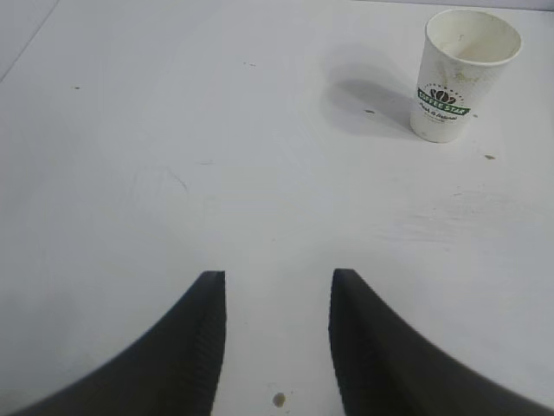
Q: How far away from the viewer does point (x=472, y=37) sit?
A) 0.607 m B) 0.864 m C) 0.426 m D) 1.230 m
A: C
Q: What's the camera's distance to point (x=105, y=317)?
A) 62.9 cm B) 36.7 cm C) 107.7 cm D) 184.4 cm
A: B
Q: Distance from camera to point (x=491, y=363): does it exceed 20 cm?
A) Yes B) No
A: A
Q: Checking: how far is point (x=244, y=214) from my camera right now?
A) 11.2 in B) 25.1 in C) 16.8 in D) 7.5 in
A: C
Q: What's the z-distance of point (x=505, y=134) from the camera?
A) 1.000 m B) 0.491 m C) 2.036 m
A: B
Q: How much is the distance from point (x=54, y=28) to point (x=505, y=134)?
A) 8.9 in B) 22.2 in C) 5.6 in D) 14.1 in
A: B
